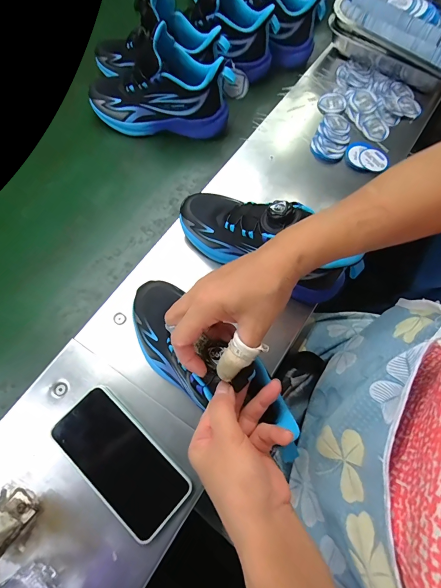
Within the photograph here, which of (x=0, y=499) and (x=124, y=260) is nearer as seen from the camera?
(x=0, y=499)

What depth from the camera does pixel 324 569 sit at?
0.692 feet

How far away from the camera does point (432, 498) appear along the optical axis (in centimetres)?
14.7

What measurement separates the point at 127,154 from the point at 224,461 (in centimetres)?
50.5

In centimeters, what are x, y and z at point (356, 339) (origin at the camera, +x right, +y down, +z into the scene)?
(14.0, 4.7, 31.7)

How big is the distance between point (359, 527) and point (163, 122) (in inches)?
22.62

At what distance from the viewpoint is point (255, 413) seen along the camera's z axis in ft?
0.904

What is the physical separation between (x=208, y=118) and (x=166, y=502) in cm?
54.4

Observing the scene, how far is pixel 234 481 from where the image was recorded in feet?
0.705

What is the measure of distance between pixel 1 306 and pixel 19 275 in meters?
0.054

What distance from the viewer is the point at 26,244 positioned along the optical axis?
497 millimetres

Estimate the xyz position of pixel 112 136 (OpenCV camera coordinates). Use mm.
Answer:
(-189, -275, 539)

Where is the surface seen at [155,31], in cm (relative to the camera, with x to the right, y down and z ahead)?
(-8.9, -36.2, 42.6)

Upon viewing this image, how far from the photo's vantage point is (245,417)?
0.277 metres

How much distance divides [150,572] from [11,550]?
0.478ft

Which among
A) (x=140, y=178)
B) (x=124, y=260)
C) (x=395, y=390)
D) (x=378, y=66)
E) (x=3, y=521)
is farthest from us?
(x=378, y=66)

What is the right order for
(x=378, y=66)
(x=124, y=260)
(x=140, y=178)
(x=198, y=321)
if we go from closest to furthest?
(x=198, y=321), (x=124, y=260), (x=140, y=178), (x=378, y=66)

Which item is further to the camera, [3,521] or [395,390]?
[3,521]

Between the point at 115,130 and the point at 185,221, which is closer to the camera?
the point at 185,221

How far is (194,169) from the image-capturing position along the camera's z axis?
0.520 meters

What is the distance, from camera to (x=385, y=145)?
1.729 ft

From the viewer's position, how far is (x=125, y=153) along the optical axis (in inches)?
21.06

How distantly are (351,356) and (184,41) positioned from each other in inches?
22.36
